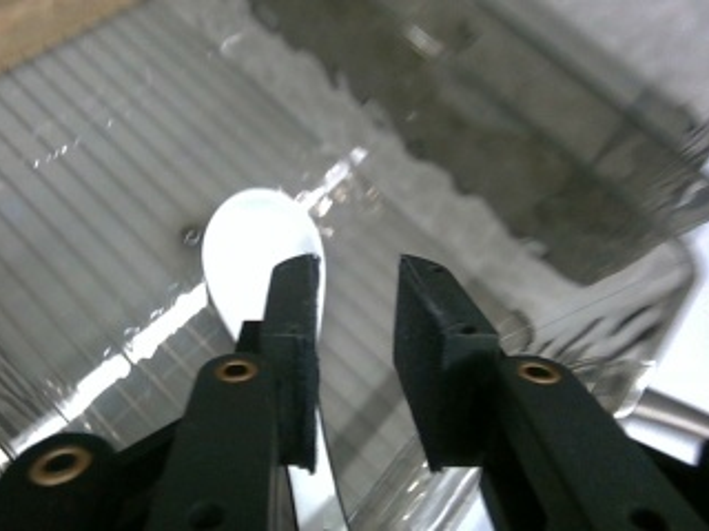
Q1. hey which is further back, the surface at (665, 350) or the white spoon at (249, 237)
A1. surface at (665, 350)

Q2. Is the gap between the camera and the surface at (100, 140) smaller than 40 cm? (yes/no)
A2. yes

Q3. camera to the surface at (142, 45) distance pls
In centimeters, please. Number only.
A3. 21.6

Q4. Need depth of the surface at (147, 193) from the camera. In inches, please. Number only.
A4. 7.5

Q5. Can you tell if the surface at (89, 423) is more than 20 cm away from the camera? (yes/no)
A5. no

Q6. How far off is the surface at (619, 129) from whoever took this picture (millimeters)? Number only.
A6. 163

